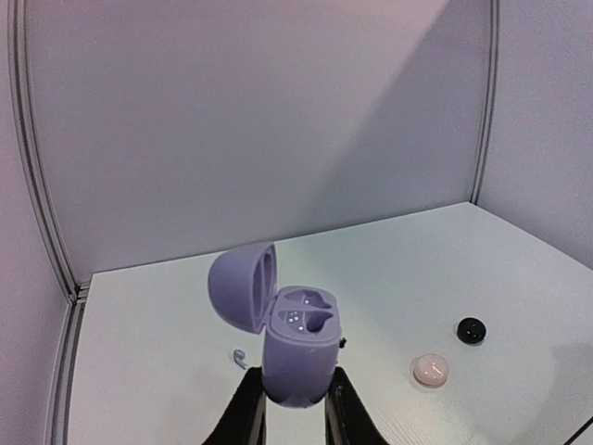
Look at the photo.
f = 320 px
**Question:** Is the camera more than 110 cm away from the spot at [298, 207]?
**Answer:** no

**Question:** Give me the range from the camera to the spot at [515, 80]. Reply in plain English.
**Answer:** The spot at [515, 80] sits about 73.4 cm away.

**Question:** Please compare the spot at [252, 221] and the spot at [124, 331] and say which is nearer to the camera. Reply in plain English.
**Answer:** The spot at [124, 331] is nearer.

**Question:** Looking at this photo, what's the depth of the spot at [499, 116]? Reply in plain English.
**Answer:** Roughly 82.5 cm from the viewpoint.

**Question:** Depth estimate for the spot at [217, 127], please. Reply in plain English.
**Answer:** Close to 57.0 cm.

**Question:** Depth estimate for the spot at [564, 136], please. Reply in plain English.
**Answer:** 63.0 cm from the camera.

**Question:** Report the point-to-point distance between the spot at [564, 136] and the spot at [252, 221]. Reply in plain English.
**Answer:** About 86.9 cm, straight-line.

